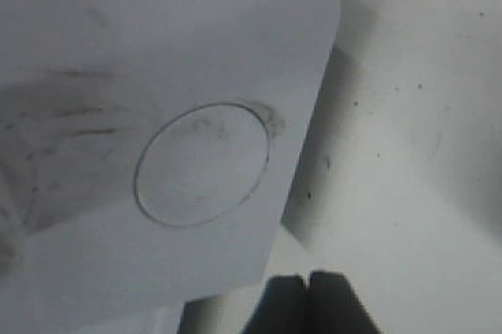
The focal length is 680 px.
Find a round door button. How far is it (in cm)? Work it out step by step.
Location: (200, 162)
Opposite edges: (136, 197), (266, 132)
Apparent span = sqrt((266 - 136)**2 + (197 - 132)**2) = 145 px
True span ~ 3.5 cm
Distance from the camera = focal length * true span / apparent span = 680 * 3.5 / 145 = 16.4 cm
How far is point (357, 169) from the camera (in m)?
0.189
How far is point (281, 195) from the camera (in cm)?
18.5
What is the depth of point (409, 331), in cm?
17.9
